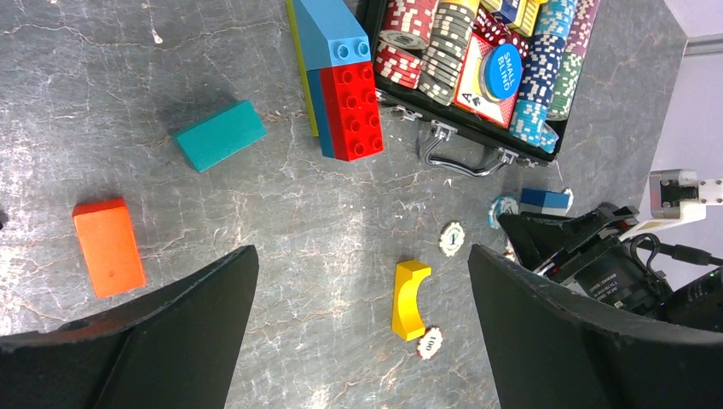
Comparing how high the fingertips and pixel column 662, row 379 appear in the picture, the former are higher.
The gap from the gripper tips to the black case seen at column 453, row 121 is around 225 millimetres.
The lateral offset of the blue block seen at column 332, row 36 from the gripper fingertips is 19 millimetres left.
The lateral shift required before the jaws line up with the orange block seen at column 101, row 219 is 143 millimetres left.
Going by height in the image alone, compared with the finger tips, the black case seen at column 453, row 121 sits higher.
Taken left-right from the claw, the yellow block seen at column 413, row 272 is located 46 millimetres right.
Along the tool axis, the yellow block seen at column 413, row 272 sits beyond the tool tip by 97 millimetres.
